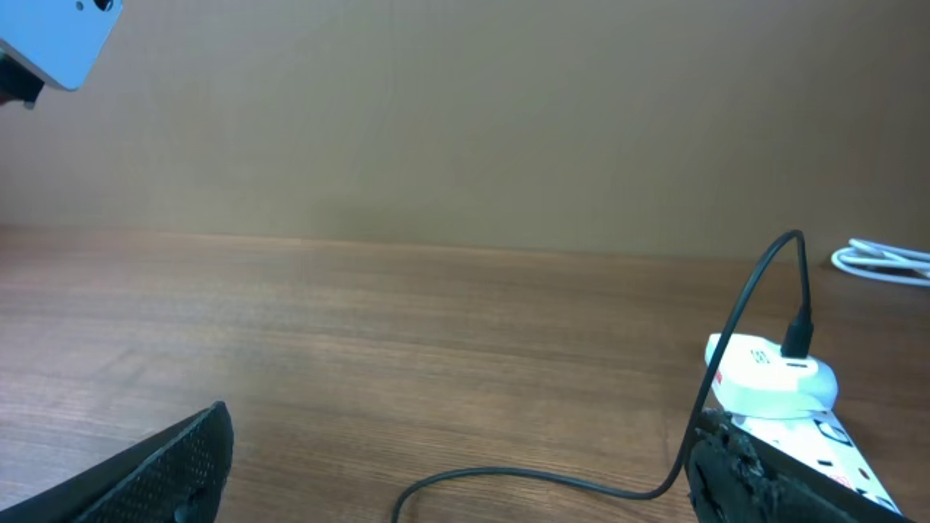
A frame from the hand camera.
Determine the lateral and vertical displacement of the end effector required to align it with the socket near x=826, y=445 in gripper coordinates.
right: 230mm, down: 158mm
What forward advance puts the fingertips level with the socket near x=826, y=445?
around 150mm
